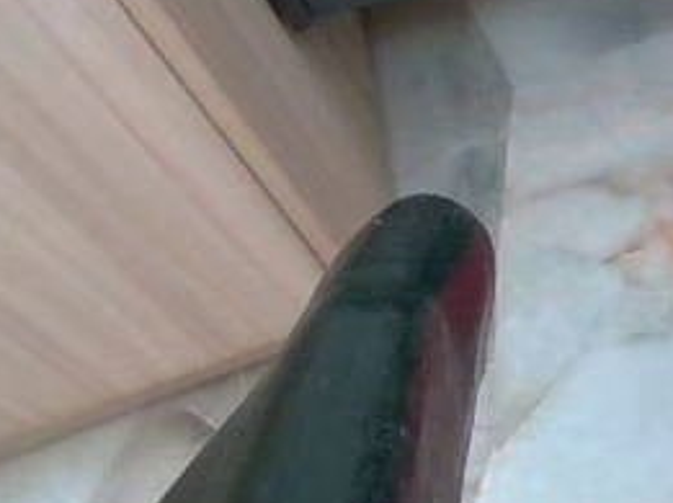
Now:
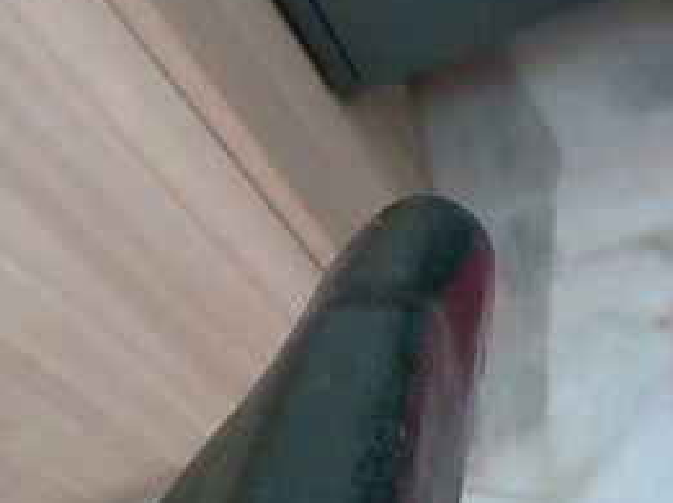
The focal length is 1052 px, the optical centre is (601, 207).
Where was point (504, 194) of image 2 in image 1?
[455, 131]
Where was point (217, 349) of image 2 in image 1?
[166, 275]
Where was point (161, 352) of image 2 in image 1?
[109, 277]
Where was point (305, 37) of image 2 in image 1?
out of view
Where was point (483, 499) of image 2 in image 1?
hidden
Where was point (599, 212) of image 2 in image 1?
[550, 151]
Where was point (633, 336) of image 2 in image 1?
[580, 271]
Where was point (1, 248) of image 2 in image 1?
out of view
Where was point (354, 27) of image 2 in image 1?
out of view
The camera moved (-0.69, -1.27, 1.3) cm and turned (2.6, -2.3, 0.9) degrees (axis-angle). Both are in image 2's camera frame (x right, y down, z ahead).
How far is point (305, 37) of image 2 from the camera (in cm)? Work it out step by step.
Match in image 1: out of view, so can't triangulate
Depth by eye ≈ 73.0 cm
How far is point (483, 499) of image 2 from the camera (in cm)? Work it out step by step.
Match in image 1: hidden, so can't triangulate
Depth by eye ≈ 78.6 cm
